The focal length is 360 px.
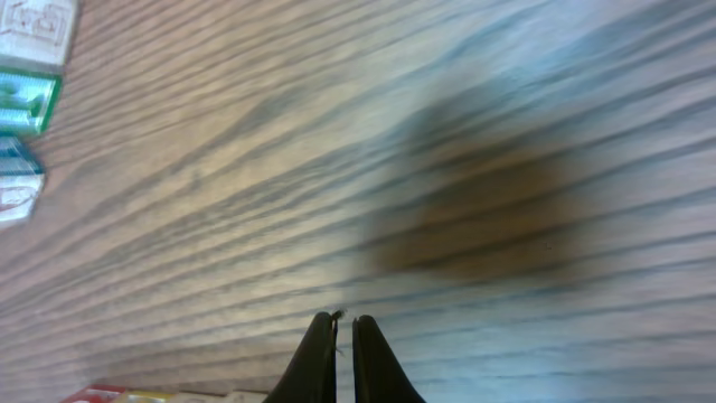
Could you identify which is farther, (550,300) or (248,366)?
(248,366)

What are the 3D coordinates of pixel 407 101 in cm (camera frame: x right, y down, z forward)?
(1.6, -2.9, 10.8)

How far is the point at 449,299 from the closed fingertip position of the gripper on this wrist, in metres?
0.034

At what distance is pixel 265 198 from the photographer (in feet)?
0.424

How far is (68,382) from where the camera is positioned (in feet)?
0.611

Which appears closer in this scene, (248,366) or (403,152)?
(403,152)

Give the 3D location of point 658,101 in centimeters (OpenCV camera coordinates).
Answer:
(7.3, -2.4, 8.7)

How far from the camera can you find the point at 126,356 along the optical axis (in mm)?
167

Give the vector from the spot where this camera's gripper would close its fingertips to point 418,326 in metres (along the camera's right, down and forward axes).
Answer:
(0.021, 0.005, 0.021)

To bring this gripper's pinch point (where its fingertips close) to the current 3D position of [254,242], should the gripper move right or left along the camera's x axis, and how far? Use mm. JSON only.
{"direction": "left", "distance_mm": 37}

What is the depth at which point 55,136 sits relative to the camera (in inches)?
6.48

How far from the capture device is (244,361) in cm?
14.3

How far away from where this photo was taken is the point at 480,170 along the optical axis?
10.3 centimetres

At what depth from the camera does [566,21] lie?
9.1 centimetres

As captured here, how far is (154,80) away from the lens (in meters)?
0.140

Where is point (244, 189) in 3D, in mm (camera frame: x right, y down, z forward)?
(-40, -4, 132)

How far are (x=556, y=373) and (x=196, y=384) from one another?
0.454 ft

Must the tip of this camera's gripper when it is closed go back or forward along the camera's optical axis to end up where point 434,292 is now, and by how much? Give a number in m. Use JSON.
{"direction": "forward", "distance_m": 0.018}

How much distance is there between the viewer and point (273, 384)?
0.456 feet

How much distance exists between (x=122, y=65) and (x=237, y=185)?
0.235 ft

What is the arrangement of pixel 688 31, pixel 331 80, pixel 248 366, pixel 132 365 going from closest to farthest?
pixel 688 31
pixel 331 80
pixel 248 366
pixel 132 365

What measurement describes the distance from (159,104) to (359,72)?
8.3cm

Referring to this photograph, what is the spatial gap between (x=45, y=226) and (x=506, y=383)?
21.2cm

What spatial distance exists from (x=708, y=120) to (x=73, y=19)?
0.216m

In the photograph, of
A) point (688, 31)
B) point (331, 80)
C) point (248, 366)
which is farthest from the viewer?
point (248, 366)

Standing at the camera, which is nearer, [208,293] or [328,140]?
[328,140]

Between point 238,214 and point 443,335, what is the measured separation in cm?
8.2
